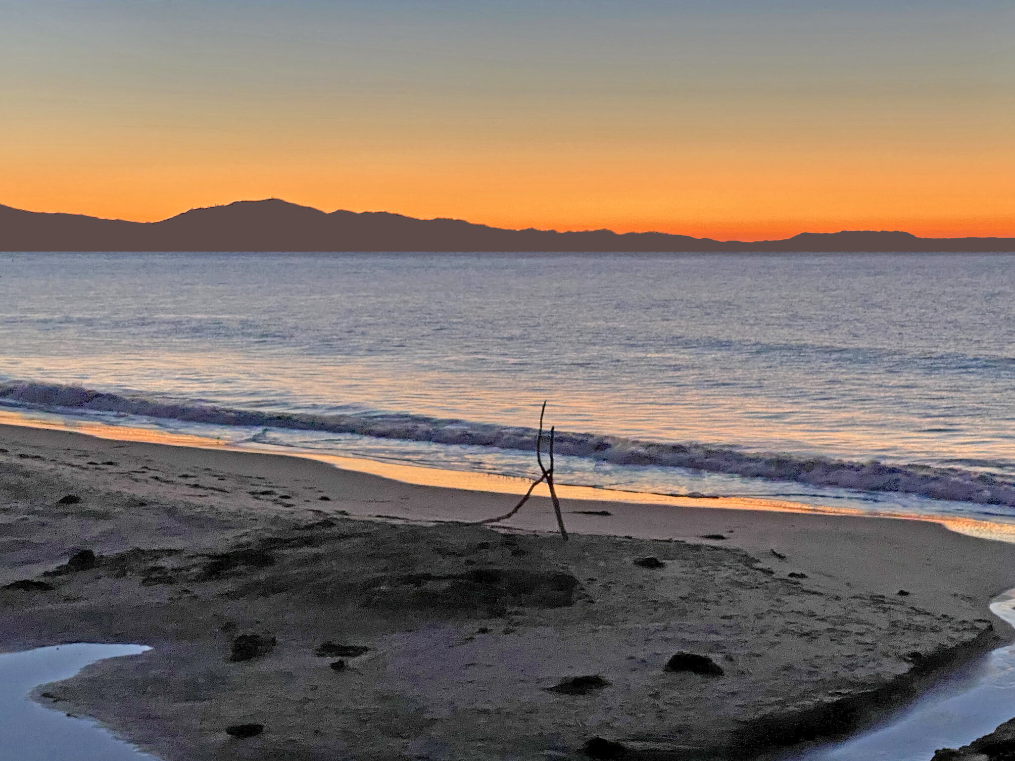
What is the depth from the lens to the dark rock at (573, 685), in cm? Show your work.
Opposite edges: (544, 689), (609, 682)
Real size across the view ≈ 34.7 cm
Size in pixels = √((609 − 544)² + (689 − 682)²) = 65 px
Focal length ≈ 1120 px
Distance = focal length × real size ÷ size in pixels = 1120 × 34.7 ÷ 65 = 597.9 cm
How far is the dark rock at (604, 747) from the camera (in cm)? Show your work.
Opposite edges: (583, 744), (624, 753)
Real size across the view ≈ 19.4 cm
Size in pixels = √((624 − 583)² + (753 − 744)²) = 42 px
Distance = focal length × real size ÷ size in pixels = 1120 × 19.4 ÷ 42 = 517.3 cm
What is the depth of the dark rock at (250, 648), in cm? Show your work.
Opposite edges: (231, 645), (276, 644)
Real size across the view ≈ 25.9 cm
Size in pixels = √((276 − 231)² + (645 − 644)²) = 45 px
Distance = focal length × real size ÷ size in pixels = 1120 × 25.9 ÷ 45 = 644.6 cm
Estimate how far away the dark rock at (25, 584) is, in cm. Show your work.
Opposite edges: (3, 587), (53, 587)
Real size across the view ≈ 34.0 cm
Size in pixels = 53 − 3 = 50 px
Distance = focal length × real size ÷ size in pixels = 1120 × 34.0 ÷ 50 = 761.6 cm
